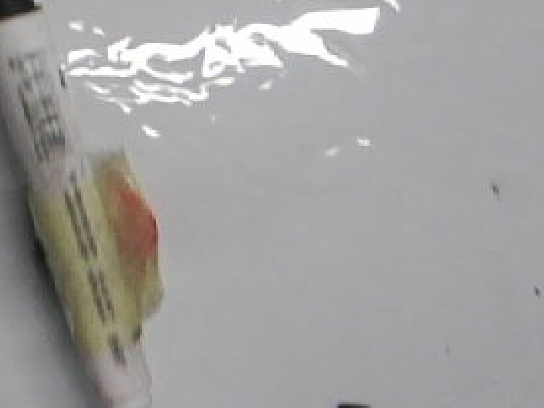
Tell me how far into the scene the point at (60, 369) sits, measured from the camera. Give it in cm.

The depth is 25.5 centimeters.

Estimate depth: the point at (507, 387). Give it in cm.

The point at (507, 387) sits about 29.2 centimeters away.

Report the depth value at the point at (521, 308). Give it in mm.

About 287 millimeters.

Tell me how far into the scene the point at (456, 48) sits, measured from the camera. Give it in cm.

Maybe 26.1 centimeters.

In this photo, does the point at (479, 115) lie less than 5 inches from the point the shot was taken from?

nope

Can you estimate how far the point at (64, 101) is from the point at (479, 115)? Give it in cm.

That's roughly 11.6 centimeters.

